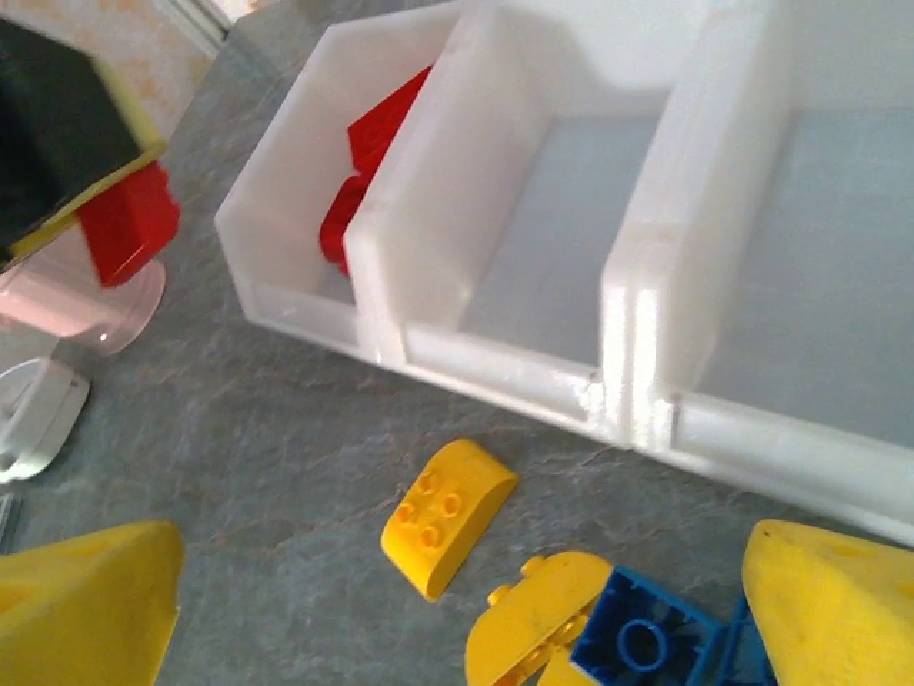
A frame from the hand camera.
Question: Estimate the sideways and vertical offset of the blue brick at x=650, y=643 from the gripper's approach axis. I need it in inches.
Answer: right by 2.2, down by 3.1

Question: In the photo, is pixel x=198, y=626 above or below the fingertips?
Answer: below

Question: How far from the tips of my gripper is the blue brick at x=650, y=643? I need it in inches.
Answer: 4.1

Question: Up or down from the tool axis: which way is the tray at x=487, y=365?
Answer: down

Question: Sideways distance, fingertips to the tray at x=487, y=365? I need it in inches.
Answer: right by 0.4

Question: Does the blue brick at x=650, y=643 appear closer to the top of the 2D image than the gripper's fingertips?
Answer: no

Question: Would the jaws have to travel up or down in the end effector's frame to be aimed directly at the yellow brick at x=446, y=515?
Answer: down

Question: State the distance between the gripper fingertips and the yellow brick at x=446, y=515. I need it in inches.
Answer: 5.4

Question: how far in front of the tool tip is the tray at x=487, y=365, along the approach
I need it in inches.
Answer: 5.1

